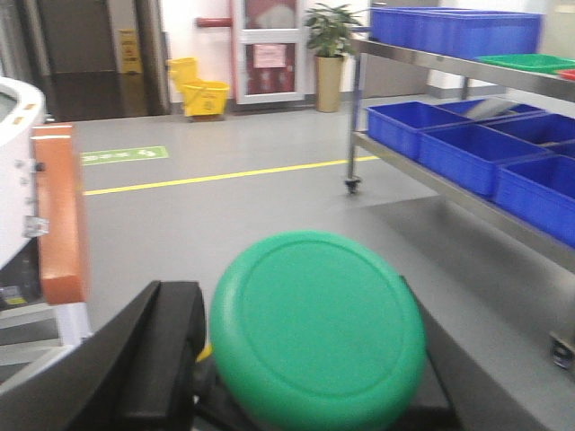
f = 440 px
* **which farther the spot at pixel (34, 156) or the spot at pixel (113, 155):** spot at pixel (113, 155)
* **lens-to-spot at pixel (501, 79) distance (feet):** 5
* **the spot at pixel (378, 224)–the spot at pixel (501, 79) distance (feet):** 3
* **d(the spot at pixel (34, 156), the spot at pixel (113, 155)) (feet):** 8
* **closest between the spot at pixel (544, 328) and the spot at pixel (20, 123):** spot at pixel (20, 123)
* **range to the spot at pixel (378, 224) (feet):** 8
